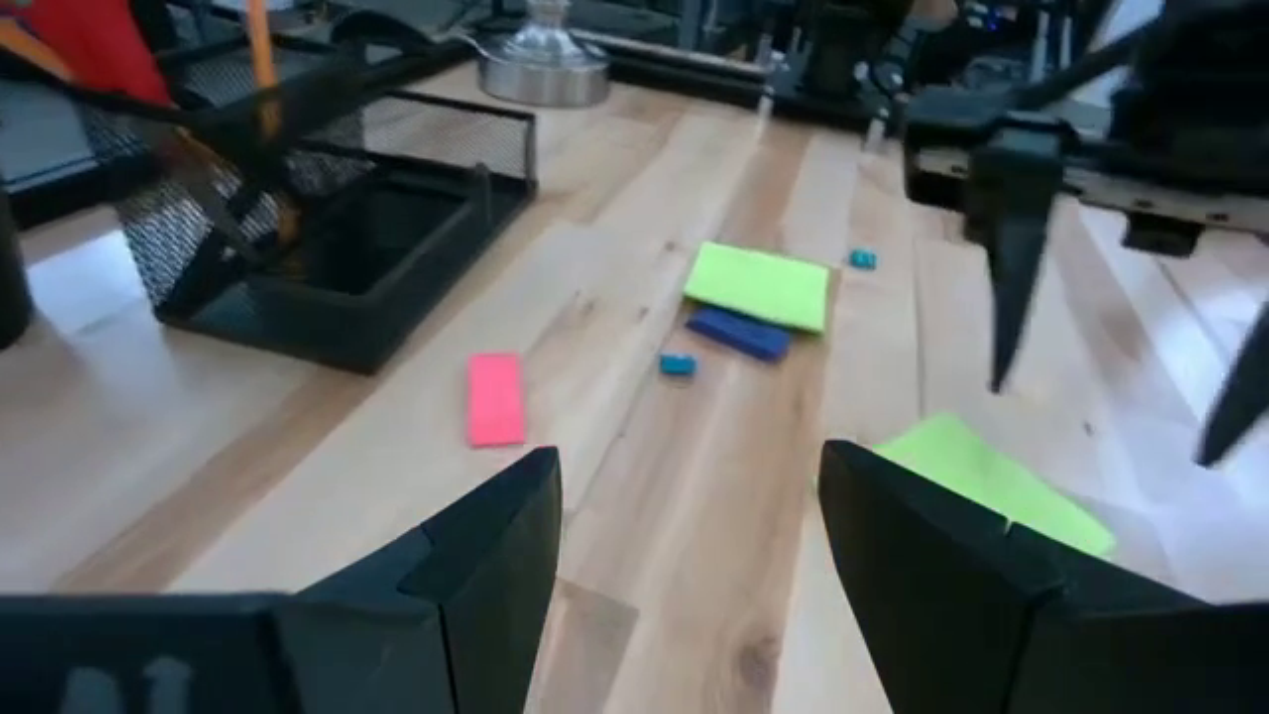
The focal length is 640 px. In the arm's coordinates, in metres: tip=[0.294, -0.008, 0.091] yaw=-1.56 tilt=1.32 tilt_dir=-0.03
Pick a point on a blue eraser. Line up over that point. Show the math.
Blue eraser: at (724, 326)
Spot straight below the gripper: below the image
Error right in the image ≈ 0.044 m
Error up in the image ≈ 0.190 m
Image right, in the arm's axes = (cos(yaw), sin(yaw)) = (cos(-1.56), sin(-1.56)) = (0.011, -1.000)
Image up, in the arm's axes = (-sin(yaw), cos(yaw)) = (1.000, 0.011)
Move = error right * image right + error up * image up = 0.044 * (0.011, -1.000) + 0.190 * (1.000, 0.011) = (0.190, -0.042) m
Goal = tip + move = (0.294, -0.008) + (0.190, -0.042) = (0.484, -0.050) m
Distance to move = sqrt(0.190^2 + (-0.042)^2) = 0.195 m
Lined up before moving (within 0.02 m)? 0.195 >= 0.02, so no
